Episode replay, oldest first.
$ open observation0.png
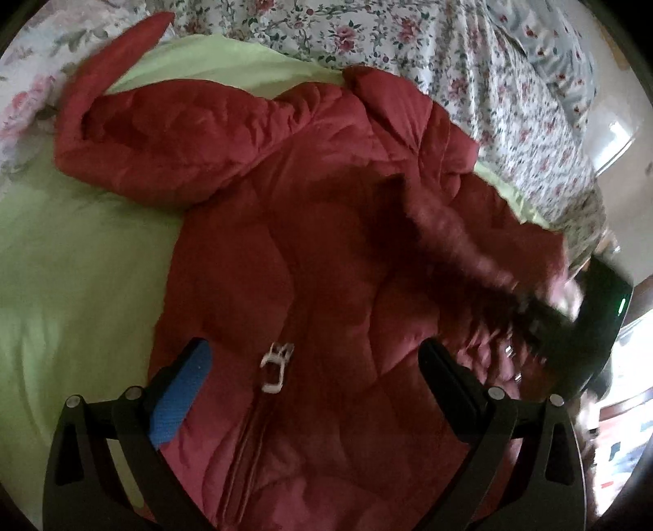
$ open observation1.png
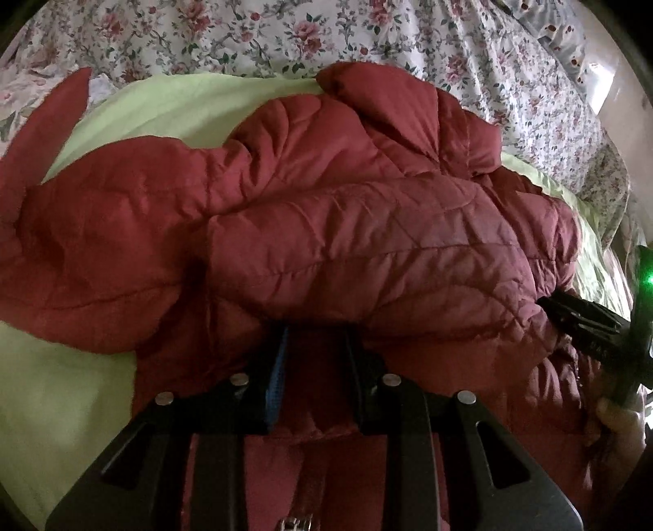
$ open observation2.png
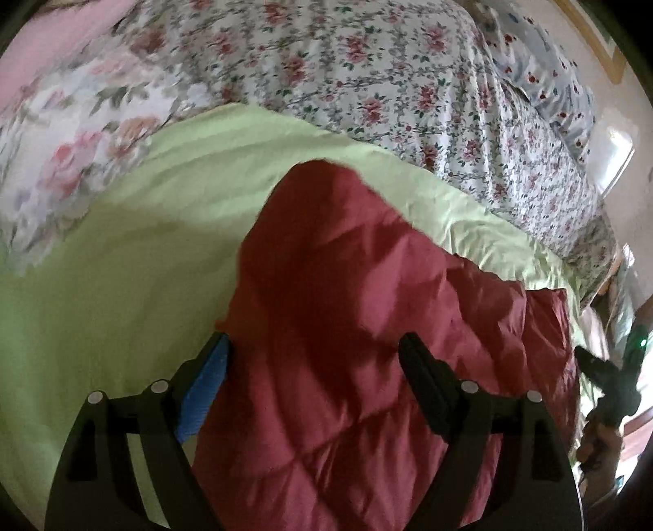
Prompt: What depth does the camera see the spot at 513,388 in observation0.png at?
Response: approximately 22.4 cm

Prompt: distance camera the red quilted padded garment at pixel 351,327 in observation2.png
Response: approximately 11.3 cm

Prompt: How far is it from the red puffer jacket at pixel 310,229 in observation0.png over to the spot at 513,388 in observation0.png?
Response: approximately 32.8 cm

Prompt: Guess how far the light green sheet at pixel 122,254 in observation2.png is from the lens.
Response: approximately 20.8 cm

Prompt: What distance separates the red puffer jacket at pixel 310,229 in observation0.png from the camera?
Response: approximately 19.1 cm

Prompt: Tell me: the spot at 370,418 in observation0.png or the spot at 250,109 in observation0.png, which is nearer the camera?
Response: the spot at 370,418 in observation0.png

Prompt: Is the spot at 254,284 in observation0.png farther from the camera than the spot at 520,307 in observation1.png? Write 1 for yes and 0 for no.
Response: 1

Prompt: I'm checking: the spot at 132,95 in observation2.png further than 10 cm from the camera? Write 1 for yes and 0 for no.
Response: 1

